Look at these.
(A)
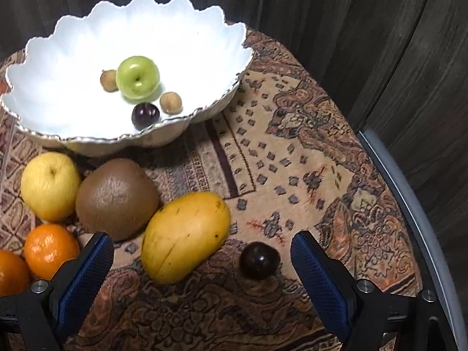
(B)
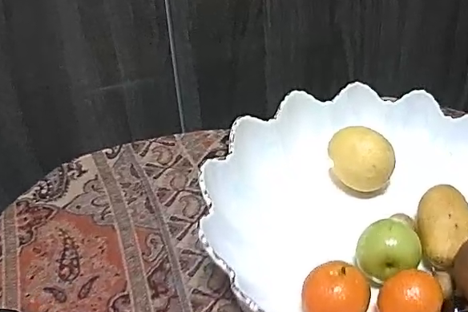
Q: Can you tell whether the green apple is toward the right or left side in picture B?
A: right
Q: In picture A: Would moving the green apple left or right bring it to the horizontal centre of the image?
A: right
